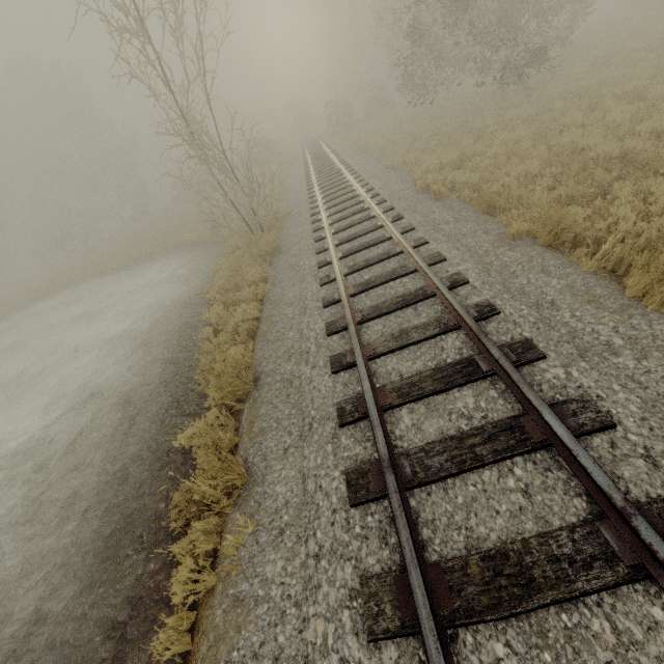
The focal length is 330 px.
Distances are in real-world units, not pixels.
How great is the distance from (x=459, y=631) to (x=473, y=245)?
603 centimetres

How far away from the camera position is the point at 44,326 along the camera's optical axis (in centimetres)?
1914

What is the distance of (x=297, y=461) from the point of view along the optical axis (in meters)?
4.12

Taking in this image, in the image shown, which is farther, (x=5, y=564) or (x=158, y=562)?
(x=5, y=564)

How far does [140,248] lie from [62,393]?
1743 cm

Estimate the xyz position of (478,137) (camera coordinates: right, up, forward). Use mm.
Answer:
(5780, 7658, 13070)

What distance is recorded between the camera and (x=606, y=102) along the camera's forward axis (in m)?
10.4

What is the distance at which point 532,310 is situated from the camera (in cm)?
446

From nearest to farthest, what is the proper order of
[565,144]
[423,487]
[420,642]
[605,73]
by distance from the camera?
1. [420,642]
2. [423,487]
3. [565,144]
4. [605,73]

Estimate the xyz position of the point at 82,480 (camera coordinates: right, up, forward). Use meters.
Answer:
(-4.87, -2.90, 6.48)

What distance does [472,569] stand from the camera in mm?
2486

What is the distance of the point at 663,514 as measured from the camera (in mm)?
2324

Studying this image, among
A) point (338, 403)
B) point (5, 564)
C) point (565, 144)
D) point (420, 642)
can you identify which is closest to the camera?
point (420, 642)

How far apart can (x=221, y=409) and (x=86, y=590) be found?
2.98m

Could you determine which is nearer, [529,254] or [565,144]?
[529,254]

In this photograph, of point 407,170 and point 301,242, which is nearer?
point 301,242

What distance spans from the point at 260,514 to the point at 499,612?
8.06ft

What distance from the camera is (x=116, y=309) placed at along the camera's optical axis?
51.7 ft

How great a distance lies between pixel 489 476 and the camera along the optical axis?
3002mm

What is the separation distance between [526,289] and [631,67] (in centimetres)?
1509

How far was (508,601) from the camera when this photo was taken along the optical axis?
2.28 m

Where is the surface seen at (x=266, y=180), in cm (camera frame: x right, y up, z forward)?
(-542, 1250, 2730)
